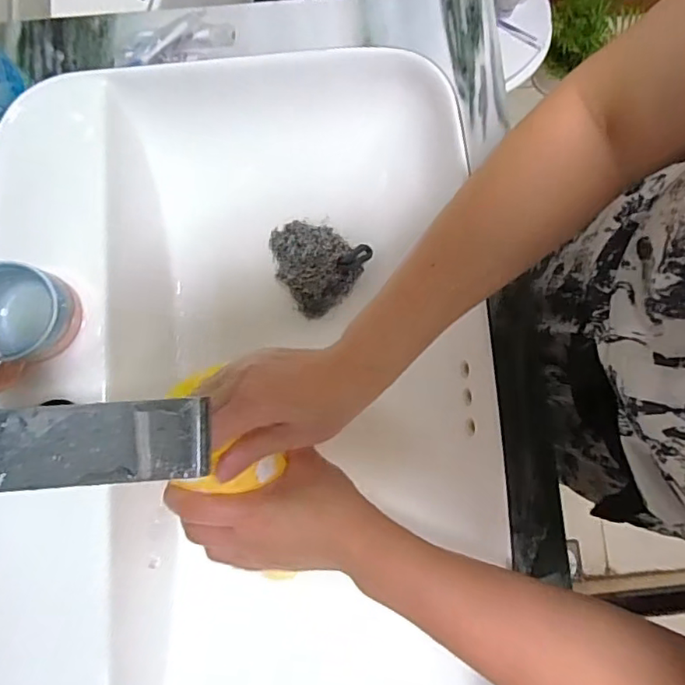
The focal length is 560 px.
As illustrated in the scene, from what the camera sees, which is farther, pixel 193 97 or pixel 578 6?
pixel 578 6

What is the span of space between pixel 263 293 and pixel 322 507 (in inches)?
9.48

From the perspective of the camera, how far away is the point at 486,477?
44.2cm

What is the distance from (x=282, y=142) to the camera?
513 millimetres

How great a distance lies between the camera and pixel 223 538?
393 millimetres

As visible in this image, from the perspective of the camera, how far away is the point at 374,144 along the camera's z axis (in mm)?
509

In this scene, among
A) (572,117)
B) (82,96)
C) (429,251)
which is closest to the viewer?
(572,117)

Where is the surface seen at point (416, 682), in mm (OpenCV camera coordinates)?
(61, 275, 474)

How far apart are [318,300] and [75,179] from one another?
0.777 feet

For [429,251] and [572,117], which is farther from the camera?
[429,251]

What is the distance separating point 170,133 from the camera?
501 millimetres

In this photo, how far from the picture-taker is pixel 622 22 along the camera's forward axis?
1233 mm

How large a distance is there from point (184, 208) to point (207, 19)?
199mm

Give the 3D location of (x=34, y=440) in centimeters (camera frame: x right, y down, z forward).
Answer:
(-16.0, 5.0, 31.2)

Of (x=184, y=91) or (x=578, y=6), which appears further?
(x=578, y=6)

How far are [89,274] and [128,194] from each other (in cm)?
7.9

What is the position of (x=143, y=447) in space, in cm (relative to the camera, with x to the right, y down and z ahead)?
(-10.2, 5.4, 30.5)

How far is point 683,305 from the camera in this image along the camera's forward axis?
0.814 ft

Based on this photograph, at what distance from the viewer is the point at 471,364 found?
45.6 centimetres

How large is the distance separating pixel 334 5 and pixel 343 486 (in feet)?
1.551

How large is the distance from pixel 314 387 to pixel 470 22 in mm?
427

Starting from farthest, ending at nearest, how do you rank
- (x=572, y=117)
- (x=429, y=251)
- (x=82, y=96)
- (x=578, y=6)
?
1. (x=578, y=6)
2. (x=82, y=96)
3. (x=429, y=251)
4. (x=572, y=117)

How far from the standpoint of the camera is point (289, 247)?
1.708 ft
